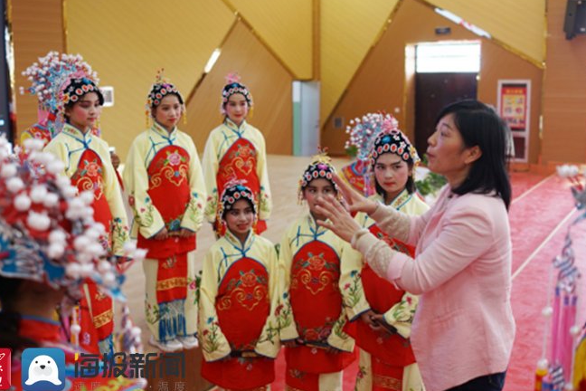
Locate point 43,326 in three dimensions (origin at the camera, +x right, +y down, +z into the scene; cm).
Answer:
(-57, 30, 158)

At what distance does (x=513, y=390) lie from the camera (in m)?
3.56

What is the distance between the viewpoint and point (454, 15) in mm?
11468

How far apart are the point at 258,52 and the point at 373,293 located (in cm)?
869

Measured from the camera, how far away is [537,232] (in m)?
7.08

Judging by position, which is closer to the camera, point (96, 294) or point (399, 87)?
point (96, 294)

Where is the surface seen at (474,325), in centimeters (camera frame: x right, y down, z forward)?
(51, 36, 197)

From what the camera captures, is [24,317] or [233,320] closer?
[24,317]

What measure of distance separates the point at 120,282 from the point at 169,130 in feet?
8.45

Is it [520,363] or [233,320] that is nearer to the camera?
[233,320]

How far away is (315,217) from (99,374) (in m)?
1.42

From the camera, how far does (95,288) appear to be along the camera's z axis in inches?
132

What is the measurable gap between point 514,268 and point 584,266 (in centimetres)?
53

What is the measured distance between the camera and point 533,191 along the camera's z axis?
31.3 feet

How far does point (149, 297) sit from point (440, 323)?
242 cm

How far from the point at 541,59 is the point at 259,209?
7.84 metres

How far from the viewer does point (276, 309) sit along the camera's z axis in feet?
9.44

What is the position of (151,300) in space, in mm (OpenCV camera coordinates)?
(-824, 613, 4055)

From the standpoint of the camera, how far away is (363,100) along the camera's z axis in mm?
12524

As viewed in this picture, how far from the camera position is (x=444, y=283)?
6.57 ft

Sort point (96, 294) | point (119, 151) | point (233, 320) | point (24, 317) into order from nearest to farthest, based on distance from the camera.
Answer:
point (24, 317) < point (233, 320) < point (96, 294) < point (119, 151)

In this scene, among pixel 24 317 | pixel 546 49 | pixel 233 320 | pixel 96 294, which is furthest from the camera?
pixel 546 49

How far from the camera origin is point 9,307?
157cm
